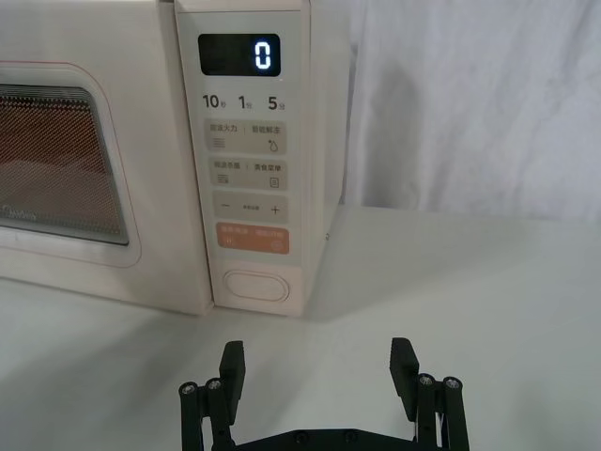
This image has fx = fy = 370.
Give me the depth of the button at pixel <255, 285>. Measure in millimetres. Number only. 314
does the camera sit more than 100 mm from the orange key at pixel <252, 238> Yes
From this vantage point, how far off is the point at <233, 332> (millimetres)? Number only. 324
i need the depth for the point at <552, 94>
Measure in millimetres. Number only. 505
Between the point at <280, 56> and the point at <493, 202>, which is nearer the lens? point at <280, 56>
